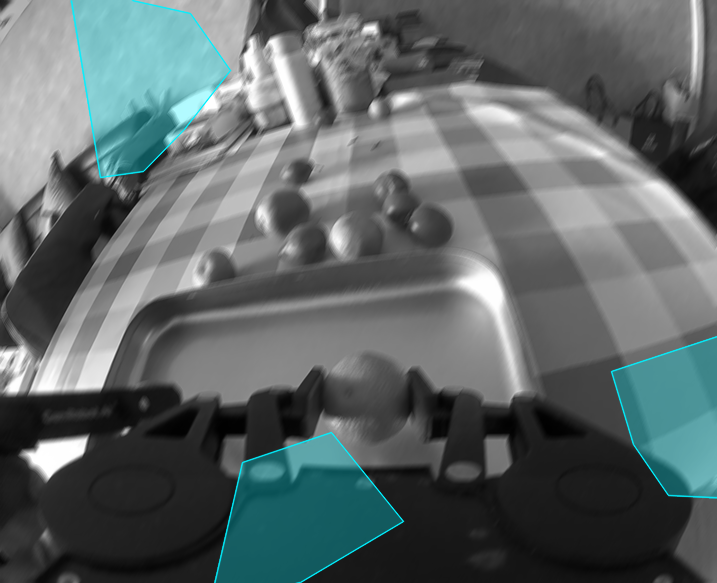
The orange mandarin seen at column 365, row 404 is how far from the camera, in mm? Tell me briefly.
Maybe 117 mm.

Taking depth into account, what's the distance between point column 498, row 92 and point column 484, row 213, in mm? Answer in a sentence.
It comes to 399 mm.

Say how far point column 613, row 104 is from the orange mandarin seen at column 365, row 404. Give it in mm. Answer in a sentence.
They're about 2222 mm apart.

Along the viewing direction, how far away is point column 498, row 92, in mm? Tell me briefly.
Depth: 506 mm.

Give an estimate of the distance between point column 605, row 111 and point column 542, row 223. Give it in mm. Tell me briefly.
Somewhere around 1921 mm.

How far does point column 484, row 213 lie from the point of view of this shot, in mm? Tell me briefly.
286 mm or so.

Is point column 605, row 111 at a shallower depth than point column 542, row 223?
no

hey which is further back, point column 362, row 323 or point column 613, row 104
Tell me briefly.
Looks like point column 613, row 104.

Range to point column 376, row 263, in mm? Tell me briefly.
Estimated at 229 mm.

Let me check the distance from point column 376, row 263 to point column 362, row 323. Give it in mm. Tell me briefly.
Estimated: 42 mm.

